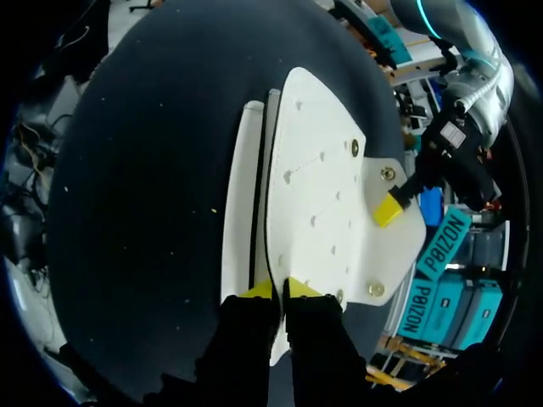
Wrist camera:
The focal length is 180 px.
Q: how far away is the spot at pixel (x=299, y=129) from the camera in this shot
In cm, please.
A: 11.3
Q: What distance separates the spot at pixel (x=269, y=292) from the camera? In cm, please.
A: 8.5
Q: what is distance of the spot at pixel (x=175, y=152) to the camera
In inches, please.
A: 4.3
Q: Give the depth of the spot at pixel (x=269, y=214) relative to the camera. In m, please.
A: 0.093
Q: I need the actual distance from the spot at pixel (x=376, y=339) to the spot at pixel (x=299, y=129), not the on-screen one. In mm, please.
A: 605
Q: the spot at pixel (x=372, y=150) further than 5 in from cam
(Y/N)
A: Y
